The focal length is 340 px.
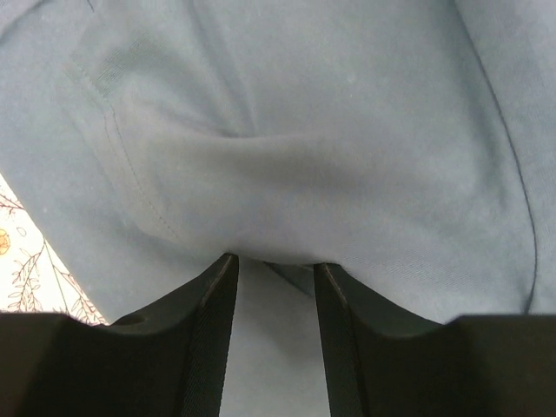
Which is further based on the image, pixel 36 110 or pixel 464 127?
pixel 36 110

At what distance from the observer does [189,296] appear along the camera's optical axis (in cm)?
9.1

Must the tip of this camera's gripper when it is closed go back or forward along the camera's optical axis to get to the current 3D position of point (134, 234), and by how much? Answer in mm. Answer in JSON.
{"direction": "forward", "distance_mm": 22}

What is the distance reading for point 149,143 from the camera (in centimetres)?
15.4

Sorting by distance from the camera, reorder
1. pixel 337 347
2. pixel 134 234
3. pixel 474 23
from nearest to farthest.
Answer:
pixel 337 347, pixel 474 23, pixel 134 234

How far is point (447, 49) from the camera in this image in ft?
0.42

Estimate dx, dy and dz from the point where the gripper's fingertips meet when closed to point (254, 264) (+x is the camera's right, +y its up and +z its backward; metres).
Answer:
(-0.010, -0.005, -0.009)

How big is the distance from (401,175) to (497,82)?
0.149ft

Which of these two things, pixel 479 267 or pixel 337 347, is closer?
pixel 337 347

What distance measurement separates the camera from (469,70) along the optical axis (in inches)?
4.94

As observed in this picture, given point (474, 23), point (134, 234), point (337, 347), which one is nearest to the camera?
point (337, 347)

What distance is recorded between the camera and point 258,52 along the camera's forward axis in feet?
0.47

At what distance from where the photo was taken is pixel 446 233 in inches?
5.28

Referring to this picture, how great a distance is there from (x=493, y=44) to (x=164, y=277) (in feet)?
0.55

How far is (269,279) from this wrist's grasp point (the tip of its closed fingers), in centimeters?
1.5

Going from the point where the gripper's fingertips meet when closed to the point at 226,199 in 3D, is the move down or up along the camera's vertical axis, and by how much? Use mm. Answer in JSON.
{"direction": "up", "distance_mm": 25}

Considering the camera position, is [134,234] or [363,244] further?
[134,234]

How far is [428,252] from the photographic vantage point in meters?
0.14

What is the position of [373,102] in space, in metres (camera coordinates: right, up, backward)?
(0.038, 0.043, -0.135)

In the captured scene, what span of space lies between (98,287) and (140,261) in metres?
0.03

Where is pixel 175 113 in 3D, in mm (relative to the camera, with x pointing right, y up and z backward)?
(-46, 44, -152)

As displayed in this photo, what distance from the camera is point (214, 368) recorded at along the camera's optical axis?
0.310 ft

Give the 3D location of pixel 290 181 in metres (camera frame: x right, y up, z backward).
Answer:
(0.005, 0.013, -0.142)

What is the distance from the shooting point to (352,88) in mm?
136

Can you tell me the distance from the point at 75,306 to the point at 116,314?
0.105 feet

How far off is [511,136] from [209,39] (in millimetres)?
125

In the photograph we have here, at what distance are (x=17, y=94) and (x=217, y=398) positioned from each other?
187mm
